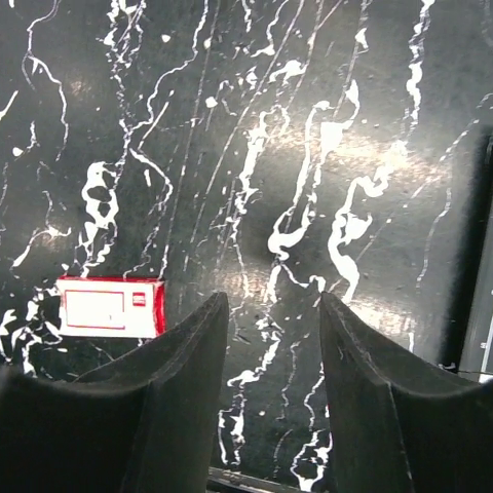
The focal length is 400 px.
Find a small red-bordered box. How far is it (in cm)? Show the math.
Pixel: (102, 307)
Opposite edges: (61, 307), (163, 307)
Apparent size = 163 - 61 = 102 px
Physical size: about 6.9 cm
Depth = focal length * physical size / apparent size = 400 * 6.9 / 102 = 27.1 cm
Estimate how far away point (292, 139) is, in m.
0.262
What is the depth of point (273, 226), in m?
0.271
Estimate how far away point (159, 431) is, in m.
0.061
